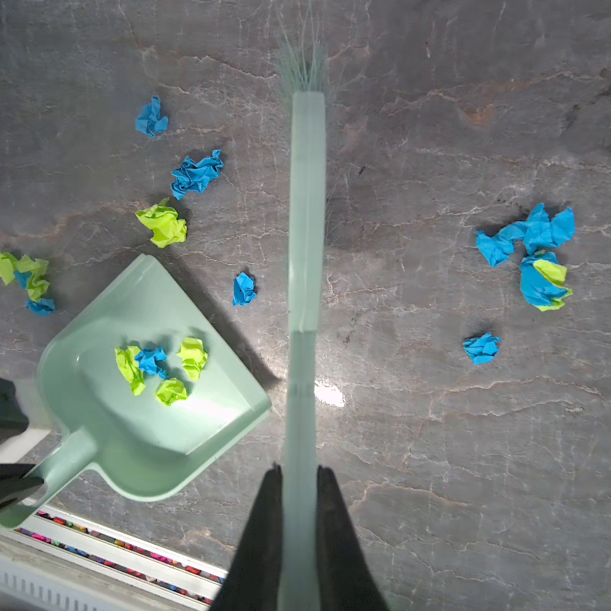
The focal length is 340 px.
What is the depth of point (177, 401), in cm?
28.0
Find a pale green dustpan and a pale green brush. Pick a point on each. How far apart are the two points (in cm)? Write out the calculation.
Pale green dustpan: pixel (148, 444), depth: about 28.9 cm
Pale green brush: pixel (301, 62), depth: about 22.6 cm
Gap in the image plane: about 29.1 cm
Depth gap = 28.9 - 22.6 = 6.3 cm
Distance = sqrt(gap in the image plane^2 + depth gap^2) = sqrt(29.1^2 + 6.3^2) = 29.8 cm
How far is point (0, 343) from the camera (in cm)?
31.8
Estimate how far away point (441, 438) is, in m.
0.265
